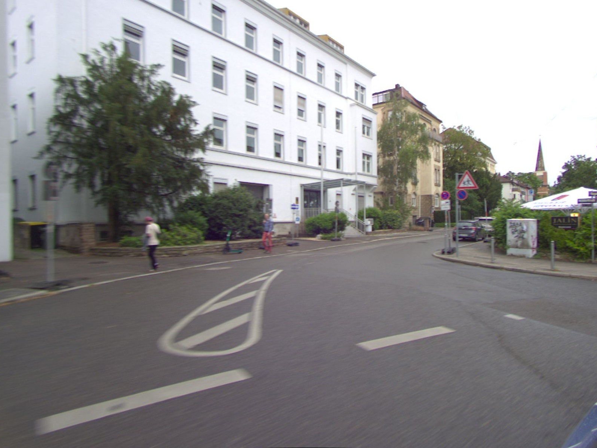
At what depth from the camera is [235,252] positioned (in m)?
18.3

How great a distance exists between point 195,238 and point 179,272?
693 centimetres

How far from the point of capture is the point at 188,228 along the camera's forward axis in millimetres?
19764

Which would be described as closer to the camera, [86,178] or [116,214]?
[86,178]

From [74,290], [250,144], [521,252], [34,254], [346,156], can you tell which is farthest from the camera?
[346,156]

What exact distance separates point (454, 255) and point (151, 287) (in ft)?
37.7

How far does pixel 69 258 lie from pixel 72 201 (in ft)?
17.4

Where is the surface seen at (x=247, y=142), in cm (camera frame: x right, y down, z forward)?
(-393, -601, 2860)

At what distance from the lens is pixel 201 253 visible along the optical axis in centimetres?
1716

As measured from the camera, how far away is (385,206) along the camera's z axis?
47765 mm

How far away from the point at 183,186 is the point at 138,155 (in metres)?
4.13

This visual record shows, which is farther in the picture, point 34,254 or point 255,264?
point 34,254

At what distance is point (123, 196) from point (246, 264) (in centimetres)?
905

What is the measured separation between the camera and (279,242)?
22.4m

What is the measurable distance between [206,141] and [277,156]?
10.1 m

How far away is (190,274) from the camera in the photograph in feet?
34.2

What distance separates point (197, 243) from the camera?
17.9 m

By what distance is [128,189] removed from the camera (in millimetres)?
18847

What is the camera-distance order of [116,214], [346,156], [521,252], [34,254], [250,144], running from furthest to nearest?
[346,156], [250,144], [116,214], [34,254], [521,252]

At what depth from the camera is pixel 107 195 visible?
17.2 metres

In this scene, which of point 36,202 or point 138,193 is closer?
point 138,193

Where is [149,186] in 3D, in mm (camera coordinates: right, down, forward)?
(-7773, -1904, 19629)

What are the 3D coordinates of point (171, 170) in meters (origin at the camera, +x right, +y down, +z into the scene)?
(-6.37, -2.59, 18.85)
